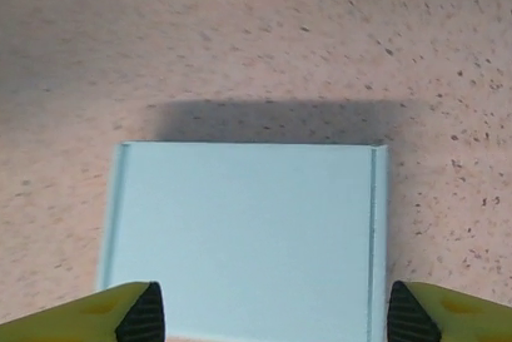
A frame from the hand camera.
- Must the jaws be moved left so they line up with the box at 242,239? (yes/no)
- yes
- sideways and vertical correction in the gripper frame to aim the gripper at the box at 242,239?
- 0.6 inches left, then 3.7 inches down
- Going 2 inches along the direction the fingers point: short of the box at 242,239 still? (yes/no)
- yes
